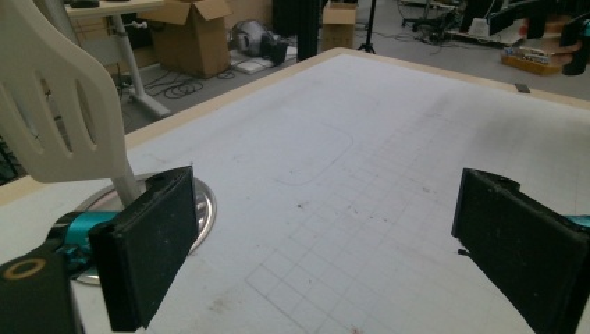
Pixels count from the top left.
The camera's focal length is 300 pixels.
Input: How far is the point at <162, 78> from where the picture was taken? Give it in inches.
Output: 89.2 in
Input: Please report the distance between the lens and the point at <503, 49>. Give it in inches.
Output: 119.5 in
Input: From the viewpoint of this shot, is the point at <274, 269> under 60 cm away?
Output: yes
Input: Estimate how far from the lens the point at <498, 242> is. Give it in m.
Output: 0.076 m
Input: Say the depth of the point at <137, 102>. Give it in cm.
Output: 189.0 cm
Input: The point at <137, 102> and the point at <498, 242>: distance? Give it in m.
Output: 2.137 m
